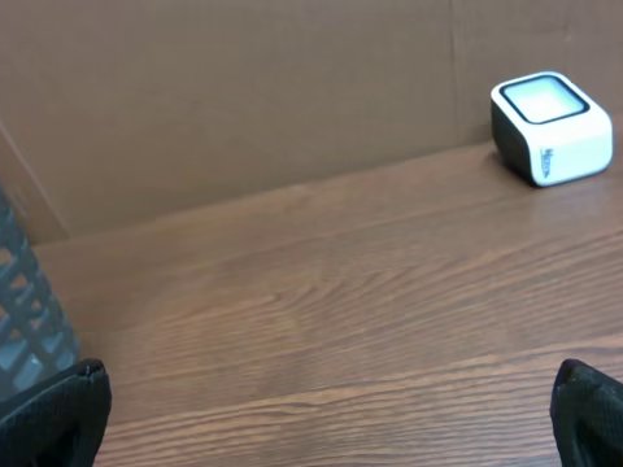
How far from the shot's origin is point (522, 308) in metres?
0.316

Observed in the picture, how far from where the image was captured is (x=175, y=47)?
1.840 ft

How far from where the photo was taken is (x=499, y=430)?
242 millimetres

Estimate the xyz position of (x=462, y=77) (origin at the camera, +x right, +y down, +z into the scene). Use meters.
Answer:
(0.204, -0.211, 0.562)

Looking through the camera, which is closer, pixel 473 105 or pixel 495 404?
pixel 495 404

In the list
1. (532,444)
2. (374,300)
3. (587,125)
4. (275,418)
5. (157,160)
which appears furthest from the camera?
(157,160)

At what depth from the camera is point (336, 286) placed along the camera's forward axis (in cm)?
39.8

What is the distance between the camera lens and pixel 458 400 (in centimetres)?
26.5

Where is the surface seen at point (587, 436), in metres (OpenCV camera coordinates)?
(0.049, 0.036, 0.073)

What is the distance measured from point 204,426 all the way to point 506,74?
552mm

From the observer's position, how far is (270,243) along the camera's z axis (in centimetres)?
49.9

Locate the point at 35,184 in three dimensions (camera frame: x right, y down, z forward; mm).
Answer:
(-431, -76, 666)

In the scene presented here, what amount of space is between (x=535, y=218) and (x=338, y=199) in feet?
0.787

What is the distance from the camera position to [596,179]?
441 millimetres

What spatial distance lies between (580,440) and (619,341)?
250mm

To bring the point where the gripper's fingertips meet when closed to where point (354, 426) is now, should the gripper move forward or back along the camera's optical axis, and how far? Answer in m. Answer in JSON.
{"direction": "forward", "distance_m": 0.173}

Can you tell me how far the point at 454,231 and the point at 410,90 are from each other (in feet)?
0.803

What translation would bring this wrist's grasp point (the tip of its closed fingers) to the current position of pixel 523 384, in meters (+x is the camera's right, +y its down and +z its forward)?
(0.133, 0.062, 0.167)

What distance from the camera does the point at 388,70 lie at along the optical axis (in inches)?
22.16

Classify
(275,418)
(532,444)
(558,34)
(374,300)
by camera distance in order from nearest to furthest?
(532,444) < (275,418) < (374,300) < (558,34)

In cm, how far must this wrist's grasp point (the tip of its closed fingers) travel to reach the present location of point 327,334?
25.6

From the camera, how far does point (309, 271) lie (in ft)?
1.413

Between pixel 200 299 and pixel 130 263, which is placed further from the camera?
pixel 130 263

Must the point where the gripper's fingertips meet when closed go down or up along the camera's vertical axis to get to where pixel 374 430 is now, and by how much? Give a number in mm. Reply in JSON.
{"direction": "down", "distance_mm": 90}

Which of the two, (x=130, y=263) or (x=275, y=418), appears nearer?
(x=275, y=418)

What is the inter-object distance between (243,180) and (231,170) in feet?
0.076

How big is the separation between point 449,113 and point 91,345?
52.3cm
